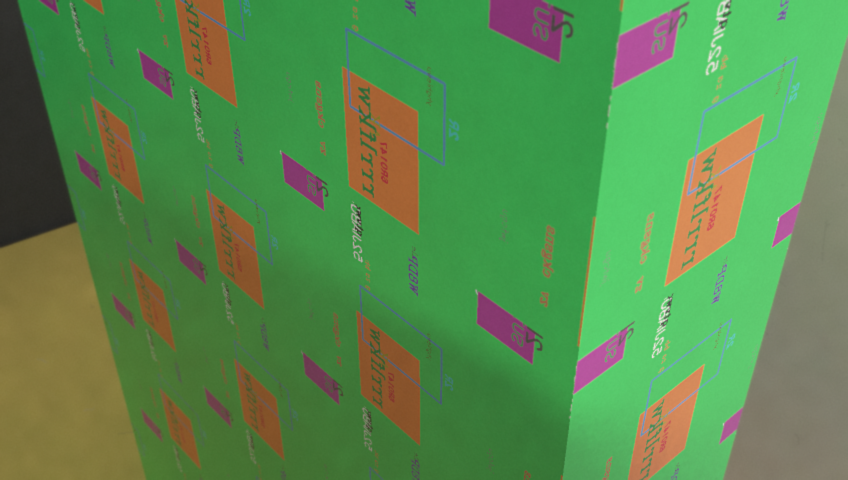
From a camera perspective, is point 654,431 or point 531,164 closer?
point 531,164

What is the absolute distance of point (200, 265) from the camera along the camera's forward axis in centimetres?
24.7

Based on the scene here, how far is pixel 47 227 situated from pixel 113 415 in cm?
13.9

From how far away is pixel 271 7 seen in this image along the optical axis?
17.1 cm

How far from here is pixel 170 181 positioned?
0.24m

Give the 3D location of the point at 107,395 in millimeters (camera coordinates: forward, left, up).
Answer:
(434, 132, -65)

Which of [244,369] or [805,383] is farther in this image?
[805,383]

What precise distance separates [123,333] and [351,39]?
19.5cm

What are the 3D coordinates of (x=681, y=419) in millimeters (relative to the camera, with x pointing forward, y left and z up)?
(189, -47, -33)

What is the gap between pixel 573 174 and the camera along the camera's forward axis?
0.13 meters

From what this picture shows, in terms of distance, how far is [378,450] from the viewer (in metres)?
0.21

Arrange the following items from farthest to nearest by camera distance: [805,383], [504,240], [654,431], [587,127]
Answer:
1. [805,383]
2. [654,431]
3. [504,240]
4. [587,127]

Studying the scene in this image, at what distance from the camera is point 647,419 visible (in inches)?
6.99

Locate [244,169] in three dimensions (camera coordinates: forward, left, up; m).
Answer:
(0.205, 0.035, 0.014)

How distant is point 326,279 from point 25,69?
0.33 meters

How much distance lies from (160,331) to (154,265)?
1.12 inches

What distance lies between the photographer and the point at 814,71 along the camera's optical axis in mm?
156

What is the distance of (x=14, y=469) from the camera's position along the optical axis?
0.40 m

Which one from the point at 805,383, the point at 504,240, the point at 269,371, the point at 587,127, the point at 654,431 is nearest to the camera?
the point at 587,127

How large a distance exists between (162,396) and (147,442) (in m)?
0.05

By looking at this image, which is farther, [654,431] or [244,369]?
[244,369]

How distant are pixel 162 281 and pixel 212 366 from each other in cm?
2.6

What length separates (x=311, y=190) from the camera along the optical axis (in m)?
0.19
